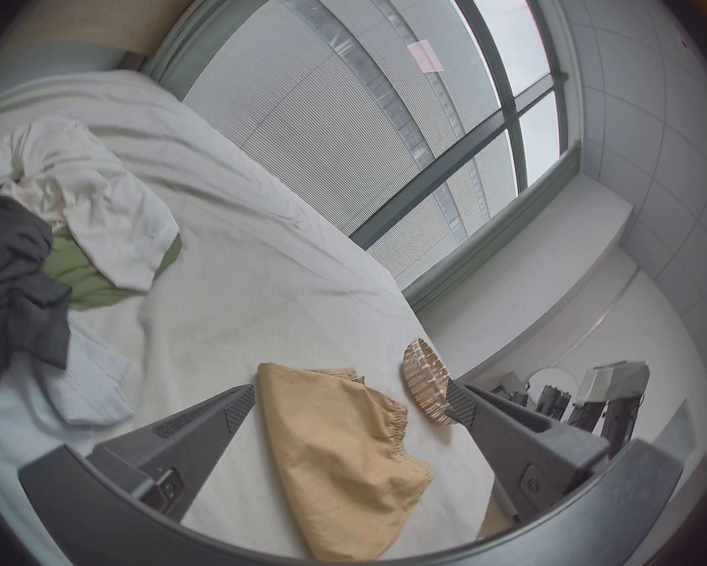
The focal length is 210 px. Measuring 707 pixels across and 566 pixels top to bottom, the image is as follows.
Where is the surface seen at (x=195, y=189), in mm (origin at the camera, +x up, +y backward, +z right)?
(190, -330, -316)

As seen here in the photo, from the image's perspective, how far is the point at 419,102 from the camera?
3.171ft

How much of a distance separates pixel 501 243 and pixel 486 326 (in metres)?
0.82

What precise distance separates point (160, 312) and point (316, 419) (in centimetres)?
21.0

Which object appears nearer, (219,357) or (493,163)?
(219,357)

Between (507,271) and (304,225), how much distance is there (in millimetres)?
1965

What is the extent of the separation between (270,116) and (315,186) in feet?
1.51

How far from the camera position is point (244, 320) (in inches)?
10.41

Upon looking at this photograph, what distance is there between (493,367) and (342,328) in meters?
2.34

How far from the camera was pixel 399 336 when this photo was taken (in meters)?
0.75

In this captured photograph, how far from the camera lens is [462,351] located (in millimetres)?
1771

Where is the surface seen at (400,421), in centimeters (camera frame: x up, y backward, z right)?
(-22.9, -30.3, 8.0)

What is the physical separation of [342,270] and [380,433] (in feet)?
1.77

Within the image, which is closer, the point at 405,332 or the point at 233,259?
the point at 233,259

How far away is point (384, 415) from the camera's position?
0.984 ft

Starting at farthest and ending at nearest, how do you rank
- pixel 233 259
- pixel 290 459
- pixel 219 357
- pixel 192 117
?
pixel 192 117 → pixel 233 259 → pixel 219 357 → pixel 290 459

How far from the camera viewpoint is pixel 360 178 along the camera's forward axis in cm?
120.9

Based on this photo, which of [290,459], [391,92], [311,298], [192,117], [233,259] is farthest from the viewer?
[391,92]

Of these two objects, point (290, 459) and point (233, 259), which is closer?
point (290, 459)

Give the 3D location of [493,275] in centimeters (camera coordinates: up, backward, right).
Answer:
(7.5, -182.1, 138.2)

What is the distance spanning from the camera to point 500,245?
1.80 meters

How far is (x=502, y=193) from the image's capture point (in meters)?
1.60

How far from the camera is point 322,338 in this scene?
15.06 inches
